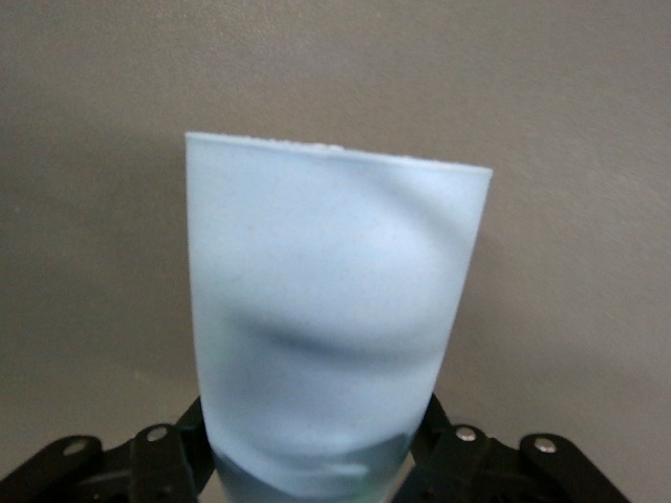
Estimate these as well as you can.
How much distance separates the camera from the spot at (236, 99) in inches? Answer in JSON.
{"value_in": 6.8}
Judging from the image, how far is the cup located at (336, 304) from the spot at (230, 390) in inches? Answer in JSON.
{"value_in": 1.5}
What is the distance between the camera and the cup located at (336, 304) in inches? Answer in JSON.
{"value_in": 3.3}
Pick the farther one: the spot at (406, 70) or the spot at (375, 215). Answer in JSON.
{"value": "spot at (406, 70)"}
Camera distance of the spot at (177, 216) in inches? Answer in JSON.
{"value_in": 7.1}
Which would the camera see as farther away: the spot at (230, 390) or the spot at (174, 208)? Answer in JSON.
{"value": "spot at (174, 208)"}
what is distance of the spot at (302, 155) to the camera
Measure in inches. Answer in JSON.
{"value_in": 2.8}
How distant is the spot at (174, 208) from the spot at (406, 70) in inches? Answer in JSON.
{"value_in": 4.6}
